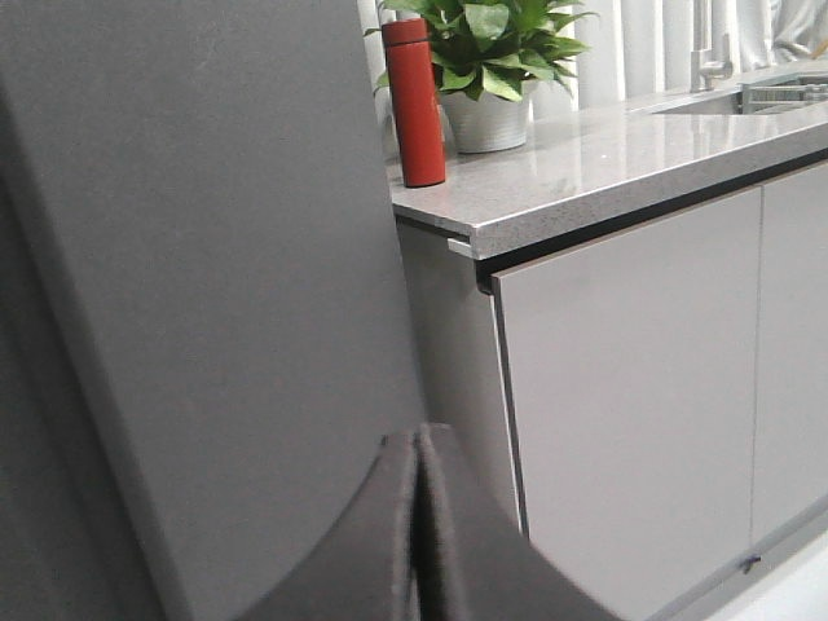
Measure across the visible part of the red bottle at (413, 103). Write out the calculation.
Physical span ≈ 6.8 cm
Endpoints: (394, 106), (436, 100)
Span in pixels = √((436 - 394)² + (106 - 100)²) = 42 px
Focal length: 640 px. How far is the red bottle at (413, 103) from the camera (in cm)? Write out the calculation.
Depth = focal length × physical span / span in pixels = 640 × 6.8 / 42 = 103.6 cm
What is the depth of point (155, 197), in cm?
56.7
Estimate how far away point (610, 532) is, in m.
1.030
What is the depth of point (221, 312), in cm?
62.2
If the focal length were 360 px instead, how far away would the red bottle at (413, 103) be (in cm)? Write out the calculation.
Depth = focal length × physical span / span in pixels = 360 × 6.8 / 42 = 58.3 cm
